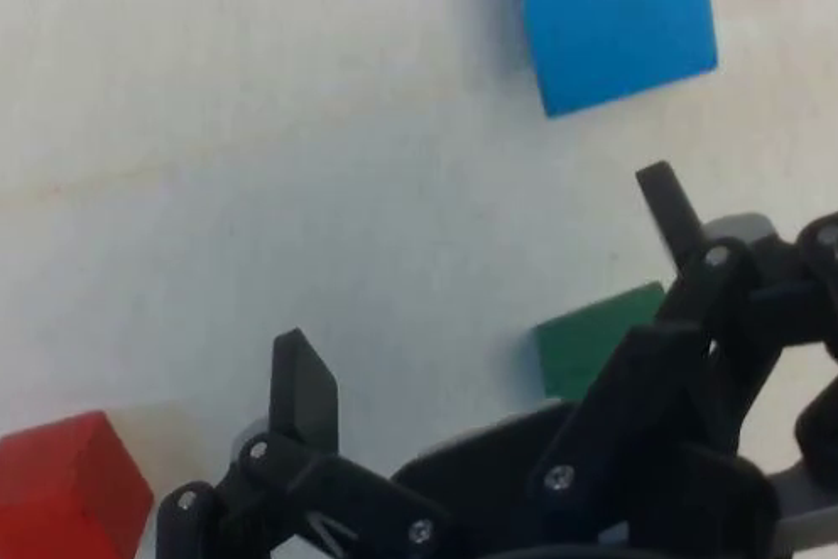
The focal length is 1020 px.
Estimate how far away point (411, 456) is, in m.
0.43
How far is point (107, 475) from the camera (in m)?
0.42
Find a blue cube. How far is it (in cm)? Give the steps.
Location: (605, 48)
Edges: (534, 55), (713, 33)
Size in pixels = √((713 − 534)² + (55 − 33)²) = 180 px
True size ≈ 4.7 cm
Distance = focal length × true size / size in pixels = 1020 × 4.7 / 180 = 26.6 cm
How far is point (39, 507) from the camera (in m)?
0.40
